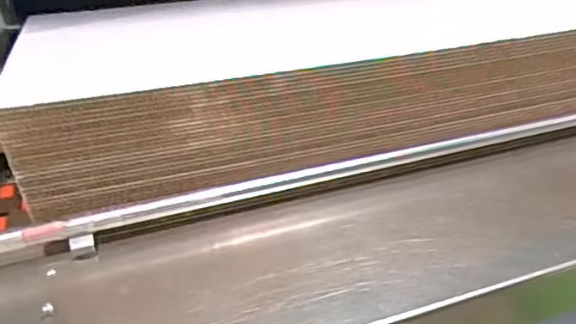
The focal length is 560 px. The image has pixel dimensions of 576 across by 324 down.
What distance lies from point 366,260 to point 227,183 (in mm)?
261

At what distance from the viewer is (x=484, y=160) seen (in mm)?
1010

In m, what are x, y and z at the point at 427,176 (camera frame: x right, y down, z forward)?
(0.250, 0.026, 0.981)

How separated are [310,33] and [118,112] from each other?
47.5cm

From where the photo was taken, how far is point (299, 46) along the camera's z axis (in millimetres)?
1133

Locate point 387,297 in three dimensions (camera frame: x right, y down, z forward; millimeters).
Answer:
(131, 177, 715)

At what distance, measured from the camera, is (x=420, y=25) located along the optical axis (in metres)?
1.212

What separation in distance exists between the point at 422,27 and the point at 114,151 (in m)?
0.703

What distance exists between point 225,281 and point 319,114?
297 millimetres

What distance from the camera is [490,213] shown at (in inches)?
34.16

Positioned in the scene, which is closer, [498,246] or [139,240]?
[498,246]

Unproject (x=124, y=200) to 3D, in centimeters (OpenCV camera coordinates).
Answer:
(-23.8, 5.9, 88.1)

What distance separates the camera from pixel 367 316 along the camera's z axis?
69.1cm

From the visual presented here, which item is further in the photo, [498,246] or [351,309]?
[498,246]

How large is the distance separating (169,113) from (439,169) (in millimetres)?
482

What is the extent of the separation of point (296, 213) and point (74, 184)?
32.6cm

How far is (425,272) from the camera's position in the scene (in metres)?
0.745

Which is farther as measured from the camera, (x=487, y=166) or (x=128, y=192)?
(x=487, y=166)

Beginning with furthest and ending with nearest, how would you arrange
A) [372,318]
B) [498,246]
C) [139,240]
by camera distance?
[139,240] → [498,246] → [372,318]

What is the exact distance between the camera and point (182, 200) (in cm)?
89.2

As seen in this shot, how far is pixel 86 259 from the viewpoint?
34.26 inches

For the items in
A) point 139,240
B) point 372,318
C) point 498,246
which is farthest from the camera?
point 139,240

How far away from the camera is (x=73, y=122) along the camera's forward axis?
824 millimetres
